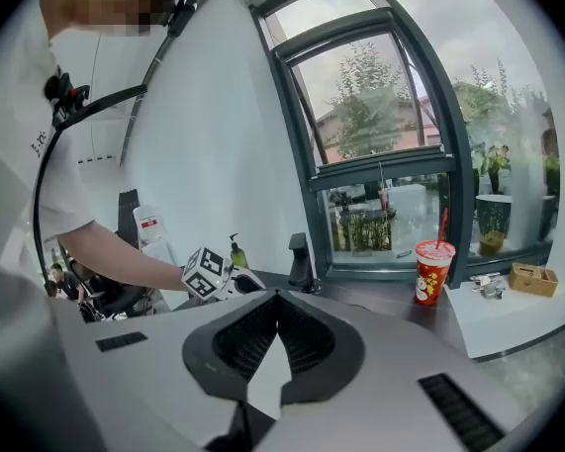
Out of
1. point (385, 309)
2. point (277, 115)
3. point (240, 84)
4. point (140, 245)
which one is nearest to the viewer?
point (385, 309)

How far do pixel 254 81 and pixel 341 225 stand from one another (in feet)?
3.407

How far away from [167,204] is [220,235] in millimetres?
775

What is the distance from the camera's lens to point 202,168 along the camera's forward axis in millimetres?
753

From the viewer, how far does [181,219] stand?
1069 millimetres

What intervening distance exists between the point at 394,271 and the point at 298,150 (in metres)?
0.898

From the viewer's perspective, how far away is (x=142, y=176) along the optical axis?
4.555 ft

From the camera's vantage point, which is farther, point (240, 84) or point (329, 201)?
point (329, 201)

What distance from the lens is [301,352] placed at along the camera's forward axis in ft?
0.260

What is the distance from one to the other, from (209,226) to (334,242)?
917mm

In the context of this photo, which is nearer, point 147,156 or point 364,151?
point 364,151

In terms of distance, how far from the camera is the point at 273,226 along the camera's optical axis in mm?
642

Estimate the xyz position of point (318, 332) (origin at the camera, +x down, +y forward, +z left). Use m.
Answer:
(0.055, 0.068, -0.019)

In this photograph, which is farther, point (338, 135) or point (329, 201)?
point (329, 201)

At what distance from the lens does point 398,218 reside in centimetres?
84.9

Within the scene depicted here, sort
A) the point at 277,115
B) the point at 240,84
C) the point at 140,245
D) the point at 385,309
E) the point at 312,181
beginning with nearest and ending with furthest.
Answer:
the point at 385,309
the point at 240,84
the point at 277,115
the point at 312,181
the point at 140,245

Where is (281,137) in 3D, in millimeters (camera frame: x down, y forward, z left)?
(-407, 625, 3)

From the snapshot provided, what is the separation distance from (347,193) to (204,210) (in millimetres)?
966

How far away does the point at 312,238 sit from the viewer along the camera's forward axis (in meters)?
0.818

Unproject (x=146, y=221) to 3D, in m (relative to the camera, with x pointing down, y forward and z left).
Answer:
(-0.035, 1.277, 1.465)

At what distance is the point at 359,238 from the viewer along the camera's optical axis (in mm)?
1062

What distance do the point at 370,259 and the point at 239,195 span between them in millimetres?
958

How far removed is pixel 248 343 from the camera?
75mm
